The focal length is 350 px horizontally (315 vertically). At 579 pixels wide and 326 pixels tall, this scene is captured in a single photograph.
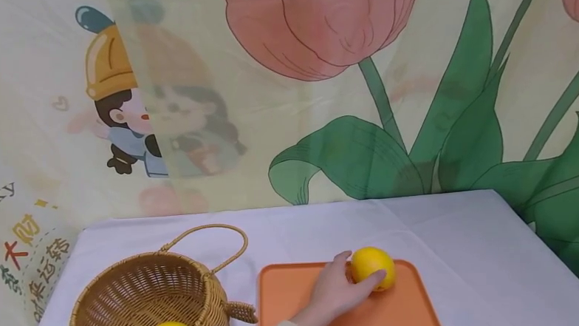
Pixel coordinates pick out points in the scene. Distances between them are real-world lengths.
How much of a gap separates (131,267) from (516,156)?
32.20 inches

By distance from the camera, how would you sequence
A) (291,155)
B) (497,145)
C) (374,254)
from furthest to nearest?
1. (497,145)
2. (291,155)
3. (374,254)

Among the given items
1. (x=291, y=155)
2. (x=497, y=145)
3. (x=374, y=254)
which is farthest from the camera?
(x=497, y=145)

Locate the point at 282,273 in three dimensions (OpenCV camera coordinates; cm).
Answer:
(-1.3, 24.1, 66.1)

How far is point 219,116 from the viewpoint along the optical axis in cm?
63.4

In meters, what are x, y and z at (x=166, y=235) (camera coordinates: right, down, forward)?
(-0.263, 0.172, 0.712)

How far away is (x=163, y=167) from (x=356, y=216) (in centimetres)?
45.6

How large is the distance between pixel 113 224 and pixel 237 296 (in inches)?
14.57

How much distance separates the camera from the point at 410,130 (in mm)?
750

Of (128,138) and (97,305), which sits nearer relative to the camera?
(97,305)

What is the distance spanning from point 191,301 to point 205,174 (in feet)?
0.935

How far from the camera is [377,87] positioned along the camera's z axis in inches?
25.81

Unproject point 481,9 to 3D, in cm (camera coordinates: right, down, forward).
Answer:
(30.1, -26.6, 60.6)

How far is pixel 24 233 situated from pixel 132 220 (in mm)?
214

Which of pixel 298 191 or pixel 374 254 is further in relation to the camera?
pixel 298 191

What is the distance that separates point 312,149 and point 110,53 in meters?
0.407

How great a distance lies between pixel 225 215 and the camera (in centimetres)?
80.8

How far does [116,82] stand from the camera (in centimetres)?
57.9

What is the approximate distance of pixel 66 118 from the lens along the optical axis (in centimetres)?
60.7

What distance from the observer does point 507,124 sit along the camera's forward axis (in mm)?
765

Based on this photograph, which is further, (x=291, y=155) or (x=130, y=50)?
(x=291, y=155)

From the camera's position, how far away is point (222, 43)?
545 millimetres

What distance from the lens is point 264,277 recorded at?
661mm
